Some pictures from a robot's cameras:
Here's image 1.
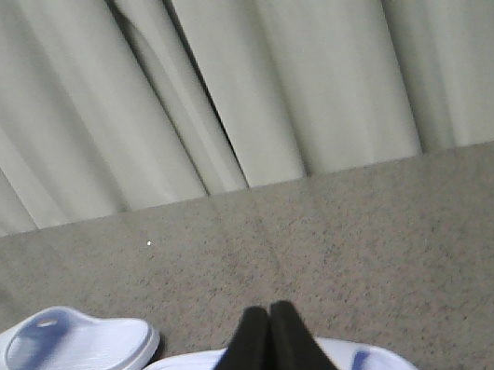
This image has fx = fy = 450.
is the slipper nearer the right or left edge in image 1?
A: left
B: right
A: left
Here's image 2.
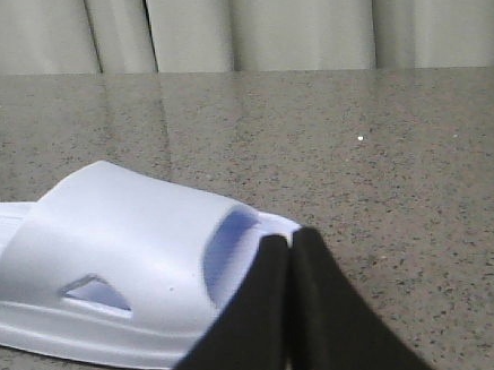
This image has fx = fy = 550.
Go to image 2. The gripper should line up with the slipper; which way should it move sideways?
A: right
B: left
B: left
